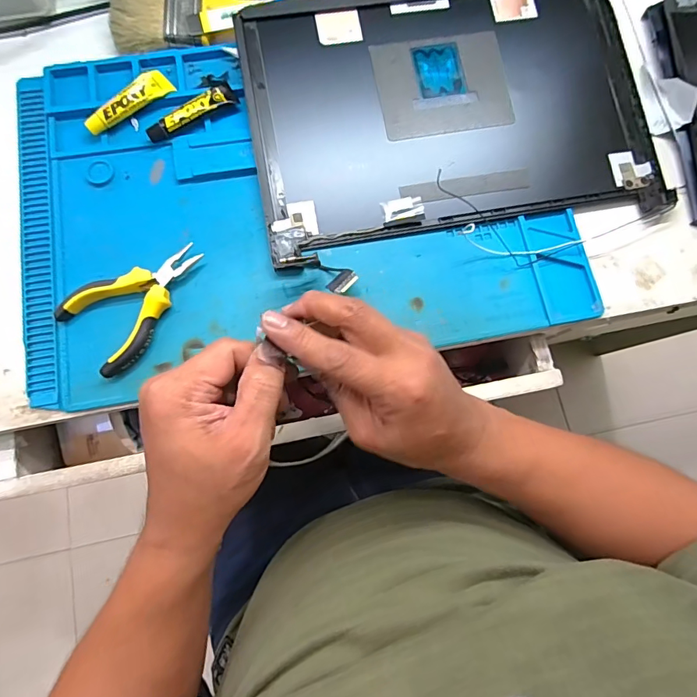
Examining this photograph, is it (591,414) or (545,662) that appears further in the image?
(591,414)

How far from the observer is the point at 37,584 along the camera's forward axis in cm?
115.9

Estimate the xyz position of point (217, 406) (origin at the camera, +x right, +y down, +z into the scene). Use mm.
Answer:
(-77, 33, 255)

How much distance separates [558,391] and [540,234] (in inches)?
32.95

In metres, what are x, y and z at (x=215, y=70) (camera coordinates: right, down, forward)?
(-0.128, -0.267, 0.404)

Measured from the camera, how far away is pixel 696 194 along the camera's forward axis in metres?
0.399

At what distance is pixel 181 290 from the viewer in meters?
0.363

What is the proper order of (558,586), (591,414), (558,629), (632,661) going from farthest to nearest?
(591,414), (558,586), (558,629), (632,661)

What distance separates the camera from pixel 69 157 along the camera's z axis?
1.232ft

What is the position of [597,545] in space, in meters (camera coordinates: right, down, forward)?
(0.183, 0.144, 0.334)

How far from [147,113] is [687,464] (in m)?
1.201

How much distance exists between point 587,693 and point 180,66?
0.534 m

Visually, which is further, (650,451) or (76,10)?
(650,451)

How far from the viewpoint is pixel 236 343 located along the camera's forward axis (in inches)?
10.51

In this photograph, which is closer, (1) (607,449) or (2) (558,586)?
(2) (558,586)

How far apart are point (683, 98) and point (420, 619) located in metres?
0.491

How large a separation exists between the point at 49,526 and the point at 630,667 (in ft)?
4.551

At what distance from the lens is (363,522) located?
34.3 centimetres

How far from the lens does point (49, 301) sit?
35.5cm

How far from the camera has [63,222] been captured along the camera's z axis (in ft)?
1.199

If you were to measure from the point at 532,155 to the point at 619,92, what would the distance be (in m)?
0.116

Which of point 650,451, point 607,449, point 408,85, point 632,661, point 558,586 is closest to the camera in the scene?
point 632,661

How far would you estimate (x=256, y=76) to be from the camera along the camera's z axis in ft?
1.260
